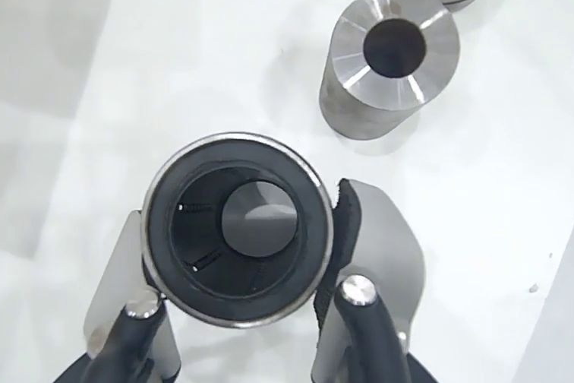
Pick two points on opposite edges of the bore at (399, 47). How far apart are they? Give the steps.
Real span ≈ 1.9 cm
Edges: (363, 47), (426, 47)
Span in pixels = 426 − 363 = 63 px
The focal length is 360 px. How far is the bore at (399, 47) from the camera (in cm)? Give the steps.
Distance = focal length × real span ÷ span in pixels = 360 × 1.9 ÷ 63 = 10.9 cm
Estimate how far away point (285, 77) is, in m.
0.159
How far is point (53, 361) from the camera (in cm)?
17.4
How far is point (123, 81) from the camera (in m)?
0.169
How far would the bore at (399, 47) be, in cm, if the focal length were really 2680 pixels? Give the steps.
Distance = focal length × real span ÷ span in pixels = 2680 × 1.9 ÷ 63 = 80.8 cm
